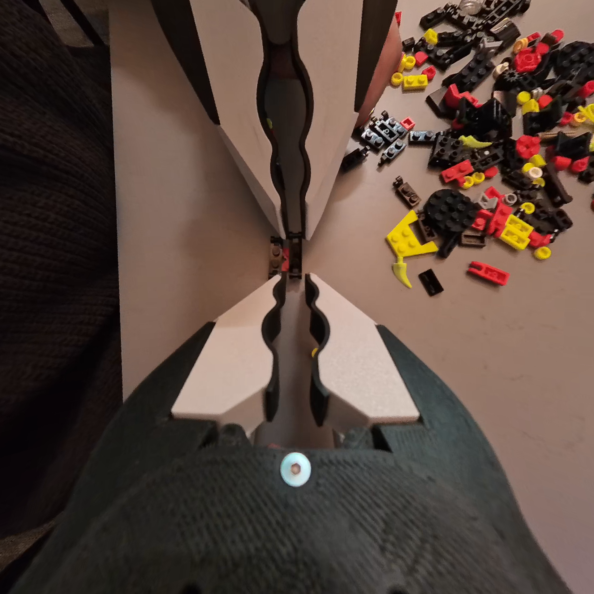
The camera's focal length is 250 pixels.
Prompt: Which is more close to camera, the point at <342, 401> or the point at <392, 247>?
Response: That would be the point at <342, 401>.

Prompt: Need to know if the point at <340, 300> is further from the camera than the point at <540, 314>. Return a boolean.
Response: False

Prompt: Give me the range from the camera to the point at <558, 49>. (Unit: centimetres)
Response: It's 17.2 cm away.

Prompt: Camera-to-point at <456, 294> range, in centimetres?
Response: It's about 16.0 cm away.

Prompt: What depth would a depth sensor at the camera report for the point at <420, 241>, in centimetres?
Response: It's 16.4 cm away.

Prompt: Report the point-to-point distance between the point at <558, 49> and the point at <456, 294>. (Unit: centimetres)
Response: They're about 18.7 cm apart.

